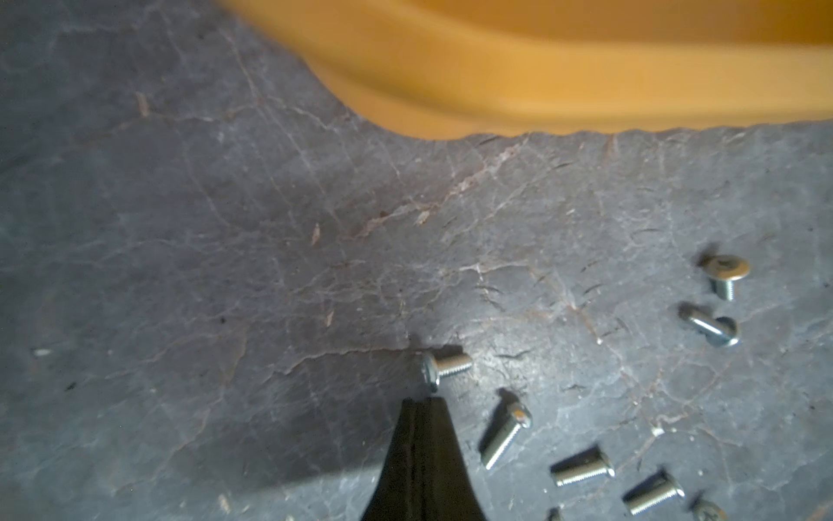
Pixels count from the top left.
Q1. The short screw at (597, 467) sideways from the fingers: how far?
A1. From here, 6.7 centimetres to the right.

